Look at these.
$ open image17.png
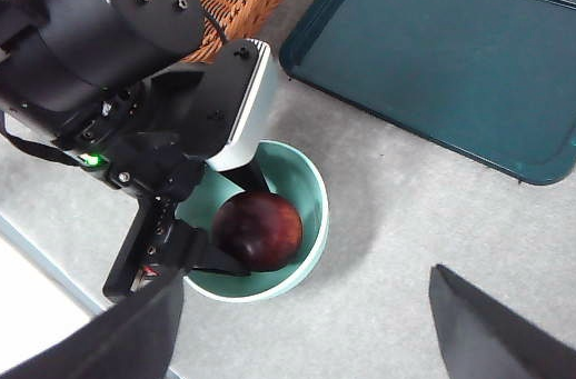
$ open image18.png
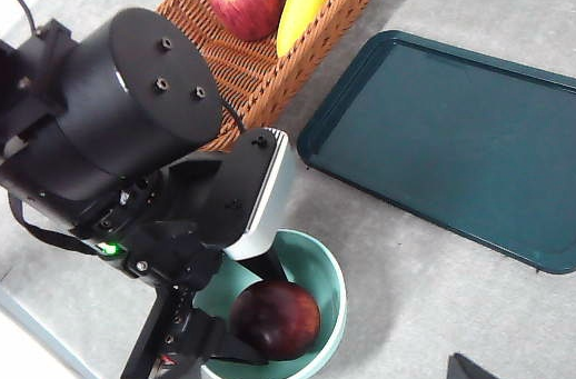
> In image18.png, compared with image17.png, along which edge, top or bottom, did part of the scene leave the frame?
Bottom.
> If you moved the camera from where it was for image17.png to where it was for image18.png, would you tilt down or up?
Up.
